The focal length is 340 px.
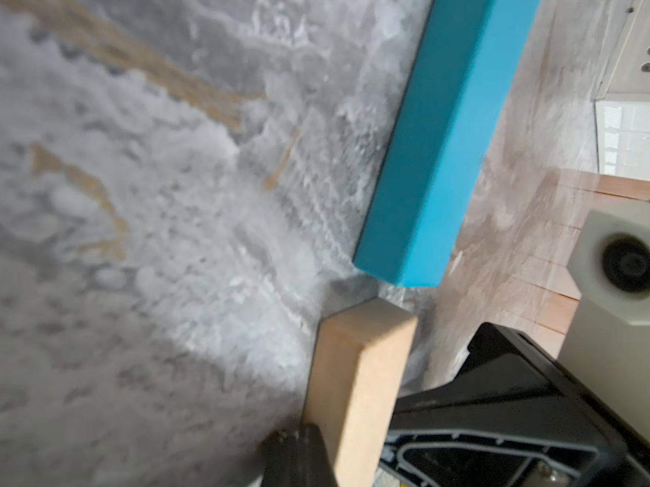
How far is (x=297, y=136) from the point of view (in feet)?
0.21

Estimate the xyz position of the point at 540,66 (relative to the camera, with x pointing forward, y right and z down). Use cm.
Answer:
(16.5, 9.8, -7.6)

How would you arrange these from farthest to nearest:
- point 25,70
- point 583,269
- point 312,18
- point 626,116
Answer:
point 626,116
point 583,269
point 312,18
point 25,70

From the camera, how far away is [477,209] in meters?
0.16

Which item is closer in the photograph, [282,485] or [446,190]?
[282,485]

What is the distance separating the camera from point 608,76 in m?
0.30

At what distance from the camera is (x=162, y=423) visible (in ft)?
0.20

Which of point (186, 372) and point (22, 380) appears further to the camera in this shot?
point (186, 372)

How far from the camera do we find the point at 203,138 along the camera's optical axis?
0.164 feet

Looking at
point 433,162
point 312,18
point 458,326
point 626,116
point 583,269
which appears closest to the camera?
point 312,18

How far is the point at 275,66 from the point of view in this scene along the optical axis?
0.06m

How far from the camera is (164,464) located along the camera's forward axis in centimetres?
6.3

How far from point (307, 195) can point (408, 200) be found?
0.091 ft

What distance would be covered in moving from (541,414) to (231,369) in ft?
0.39

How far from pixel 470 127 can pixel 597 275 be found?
2.99 inches

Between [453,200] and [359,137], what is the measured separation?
33mm

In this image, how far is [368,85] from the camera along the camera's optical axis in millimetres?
76

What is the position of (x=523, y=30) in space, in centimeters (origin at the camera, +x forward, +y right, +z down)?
(9.3, 5.1, -5.2)

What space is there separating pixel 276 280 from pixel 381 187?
37 mm

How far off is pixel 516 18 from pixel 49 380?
0.12 meters

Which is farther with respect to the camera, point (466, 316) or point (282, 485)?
point (466, 316)

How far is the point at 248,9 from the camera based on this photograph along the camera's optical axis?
0.163 feet

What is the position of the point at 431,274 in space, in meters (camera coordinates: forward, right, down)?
(0.099, 0.030, 0.008)
